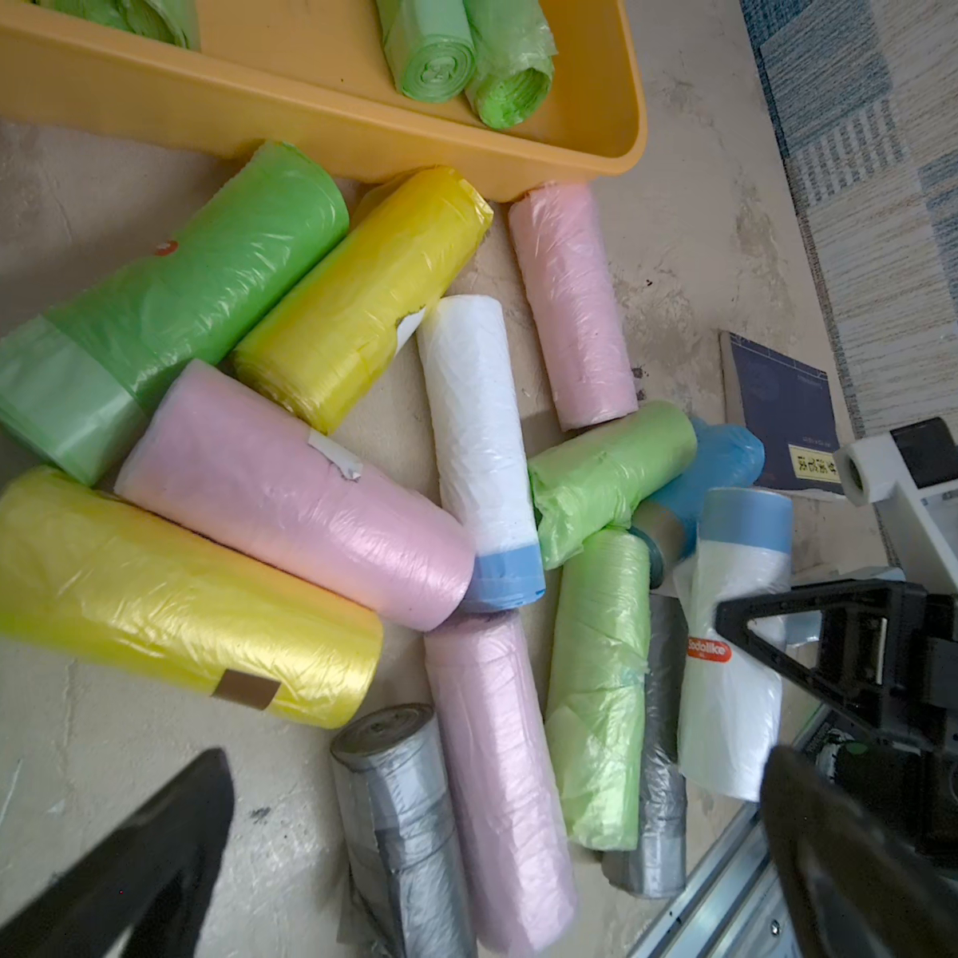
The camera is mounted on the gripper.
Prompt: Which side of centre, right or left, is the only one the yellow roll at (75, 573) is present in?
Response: left

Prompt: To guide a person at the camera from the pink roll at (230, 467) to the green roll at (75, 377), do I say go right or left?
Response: left

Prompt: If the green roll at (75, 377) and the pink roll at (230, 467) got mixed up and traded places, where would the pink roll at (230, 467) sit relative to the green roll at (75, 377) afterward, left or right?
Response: left

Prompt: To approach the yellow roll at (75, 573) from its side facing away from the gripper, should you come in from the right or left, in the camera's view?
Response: left

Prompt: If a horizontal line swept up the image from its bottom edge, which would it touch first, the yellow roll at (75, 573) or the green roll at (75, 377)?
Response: the yellow roll

